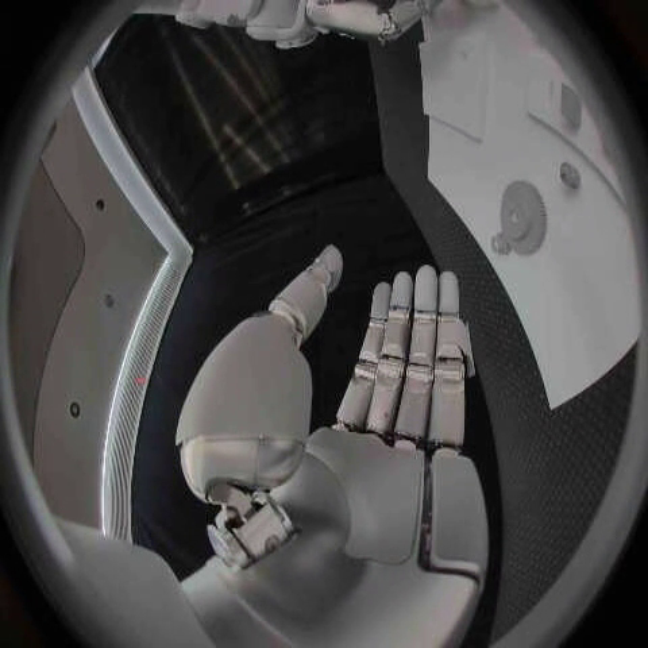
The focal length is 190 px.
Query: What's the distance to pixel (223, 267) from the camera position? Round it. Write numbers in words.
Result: one hundred twenty-three centimetres
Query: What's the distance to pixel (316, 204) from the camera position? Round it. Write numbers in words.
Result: one hundred twenty-three centimetres
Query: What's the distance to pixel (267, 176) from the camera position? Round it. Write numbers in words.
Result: one hundred eighteen centimetres
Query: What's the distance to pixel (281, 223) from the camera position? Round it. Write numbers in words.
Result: one hundred twenty-six centimetres
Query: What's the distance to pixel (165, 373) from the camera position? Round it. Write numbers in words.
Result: ninety-five centimetres
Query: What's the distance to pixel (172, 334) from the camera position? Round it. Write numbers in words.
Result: one hundred ten centimetres
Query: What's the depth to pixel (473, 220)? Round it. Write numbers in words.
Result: twenty-one centimetres
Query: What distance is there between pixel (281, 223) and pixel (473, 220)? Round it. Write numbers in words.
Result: one hundred twenty-eight centimetres
